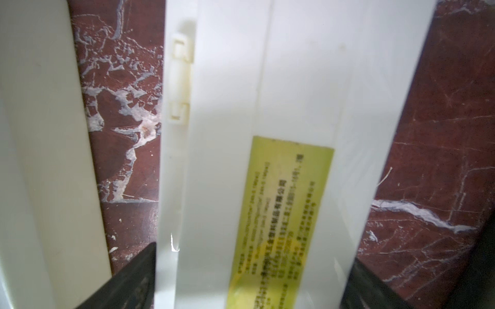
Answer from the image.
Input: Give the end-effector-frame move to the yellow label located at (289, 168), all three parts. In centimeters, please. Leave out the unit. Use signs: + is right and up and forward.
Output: (+1.7, +5.4, -0.6)
